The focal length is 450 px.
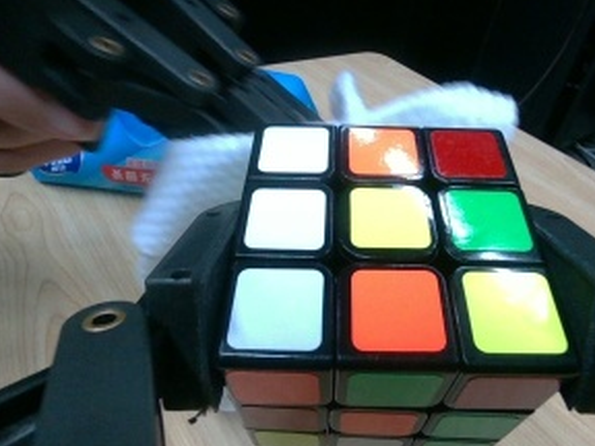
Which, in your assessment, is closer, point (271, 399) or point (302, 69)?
point (271, 399)

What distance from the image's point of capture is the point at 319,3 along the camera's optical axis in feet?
3.805

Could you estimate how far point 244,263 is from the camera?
2.78 inches

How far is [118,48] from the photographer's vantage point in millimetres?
107

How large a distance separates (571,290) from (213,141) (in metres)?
0.088

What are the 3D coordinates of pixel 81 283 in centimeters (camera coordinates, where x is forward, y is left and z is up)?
(27.5, 12.6, -3.6)

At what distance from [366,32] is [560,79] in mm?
632

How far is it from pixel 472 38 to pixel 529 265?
5.110ft

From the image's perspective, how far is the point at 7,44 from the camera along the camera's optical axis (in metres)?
0.111

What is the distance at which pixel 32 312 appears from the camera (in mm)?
256

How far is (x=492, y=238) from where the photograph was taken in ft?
0.233

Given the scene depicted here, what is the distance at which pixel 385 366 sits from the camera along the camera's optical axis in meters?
0.060

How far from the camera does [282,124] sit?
0.395 ft

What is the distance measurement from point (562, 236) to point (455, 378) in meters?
0.029

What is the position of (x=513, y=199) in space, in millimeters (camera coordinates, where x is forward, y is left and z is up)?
(76, -38, 4)

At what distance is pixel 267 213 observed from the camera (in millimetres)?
77

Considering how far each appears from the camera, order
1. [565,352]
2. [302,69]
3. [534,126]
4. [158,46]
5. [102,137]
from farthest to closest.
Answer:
[534,126]
[302,69]
[102,137]
[158,46]
[565,352]

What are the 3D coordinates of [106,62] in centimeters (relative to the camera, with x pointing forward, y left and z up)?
(10.4, 4.3, 3.6)

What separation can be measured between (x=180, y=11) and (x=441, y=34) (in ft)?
5.136

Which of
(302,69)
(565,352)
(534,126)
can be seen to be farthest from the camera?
(534,126)

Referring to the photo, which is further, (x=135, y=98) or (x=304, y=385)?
(x=135, y=98)

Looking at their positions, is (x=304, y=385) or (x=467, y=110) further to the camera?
(x=467, y=110)

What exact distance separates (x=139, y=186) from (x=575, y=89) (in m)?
1.548
